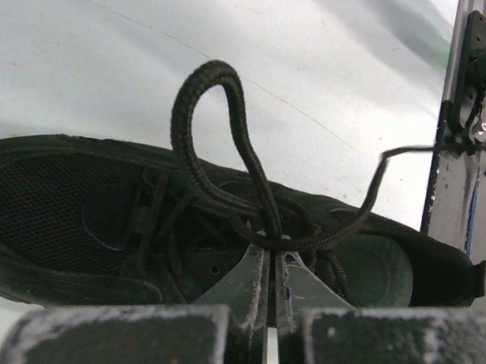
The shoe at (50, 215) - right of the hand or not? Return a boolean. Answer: false
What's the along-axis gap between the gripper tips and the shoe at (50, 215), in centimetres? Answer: 0.9 cm
